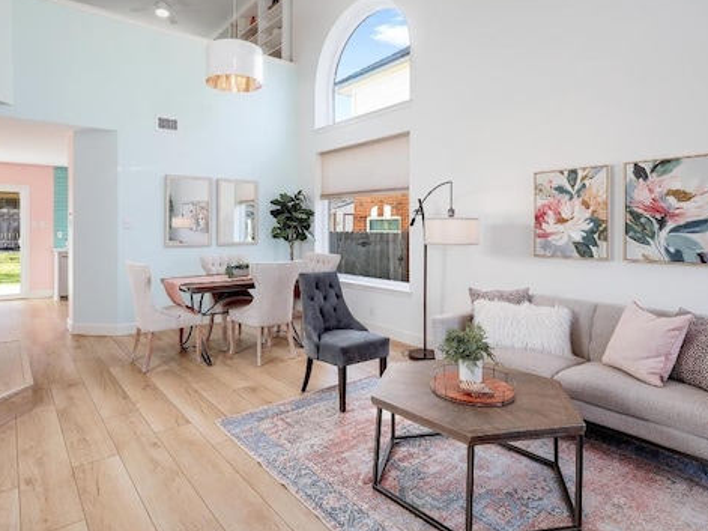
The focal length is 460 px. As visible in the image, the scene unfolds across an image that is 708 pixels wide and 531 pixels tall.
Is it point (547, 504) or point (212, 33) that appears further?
point (212, 33)

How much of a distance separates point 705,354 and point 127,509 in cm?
310

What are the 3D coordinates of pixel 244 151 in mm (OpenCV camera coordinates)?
(-1532, -1578, 6221)

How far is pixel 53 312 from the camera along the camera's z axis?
6.64m

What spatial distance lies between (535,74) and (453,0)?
127 centimetres

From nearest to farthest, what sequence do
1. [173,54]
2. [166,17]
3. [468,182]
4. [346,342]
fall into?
[346,342] < [468,182] < [173,54] < [166,17]

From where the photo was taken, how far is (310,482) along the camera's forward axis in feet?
7.60

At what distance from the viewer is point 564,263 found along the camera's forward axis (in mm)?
3858

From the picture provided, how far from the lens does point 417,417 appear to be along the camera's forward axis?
81.4 inches

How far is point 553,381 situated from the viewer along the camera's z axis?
2.54 m

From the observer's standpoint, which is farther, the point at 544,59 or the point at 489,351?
the point at 544,59

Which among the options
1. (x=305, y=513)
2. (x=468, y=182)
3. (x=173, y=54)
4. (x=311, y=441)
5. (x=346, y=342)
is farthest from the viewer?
(x=173, y=54)

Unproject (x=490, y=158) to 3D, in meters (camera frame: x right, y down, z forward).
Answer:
(1.24, -0.98, 4.31)

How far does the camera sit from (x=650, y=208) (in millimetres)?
3353

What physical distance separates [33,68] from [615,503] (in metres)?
6.04

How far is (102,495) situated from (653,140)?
4.02 meters

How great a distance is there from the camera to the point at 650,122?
335 centimetres

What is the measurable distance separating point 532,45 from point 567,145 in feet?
3.05

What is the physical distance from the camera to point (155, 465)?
2426 mm

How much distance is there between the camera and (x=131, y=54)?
523 centimetres

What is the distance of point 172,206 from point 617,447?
509cm

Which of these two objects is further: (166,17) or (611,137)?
(166,17)

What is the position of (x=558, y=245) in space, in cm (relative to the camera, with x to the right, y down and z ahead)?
(165, -16, 385)
